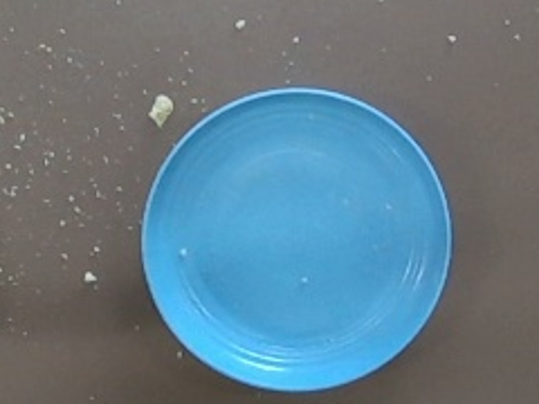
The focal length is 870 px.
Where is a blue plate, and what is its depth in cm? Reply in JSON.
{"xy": [297, 214], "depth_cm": 57.5}
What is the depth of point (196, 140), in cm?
55.2
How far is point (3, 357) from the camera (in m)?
0.59
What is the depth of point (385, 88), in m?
0.57
